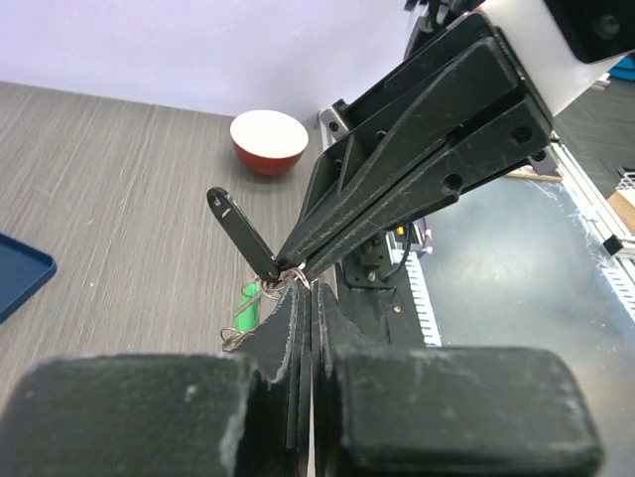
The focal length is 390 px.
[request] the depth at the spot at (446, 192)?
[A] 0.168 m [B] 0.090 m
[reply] A
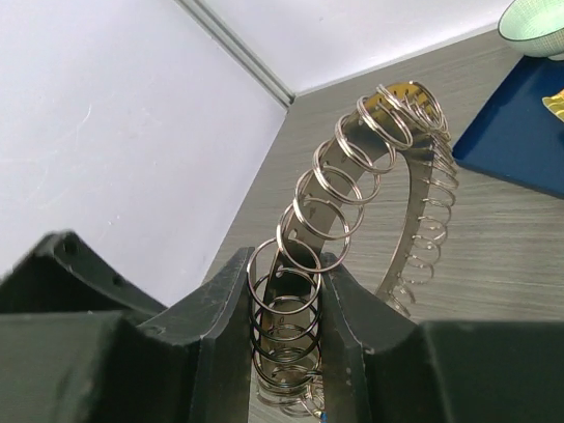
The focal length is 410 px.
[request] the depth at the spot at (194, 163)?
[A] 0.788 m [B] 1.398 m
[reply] A
